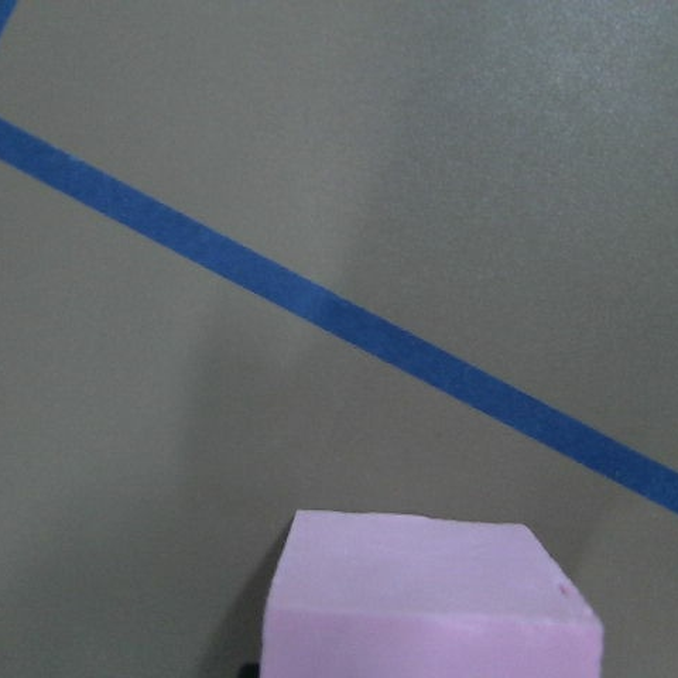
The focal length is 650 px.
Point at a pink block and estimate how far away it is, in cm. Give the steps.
Position in the image: (379, 593)
Edges: (270, 594), (579, 594)
Apparent span = 579 - 270 = 309 px
Physical span ≈ 6.1 cm
Distance = focal length · physical span / apparent span = 650 · 6.1 / 309 = 12.8 cm
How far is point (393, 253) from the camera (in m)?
0.176
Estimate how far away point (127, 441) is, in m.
0.179
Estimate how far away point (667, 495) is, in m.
0.177
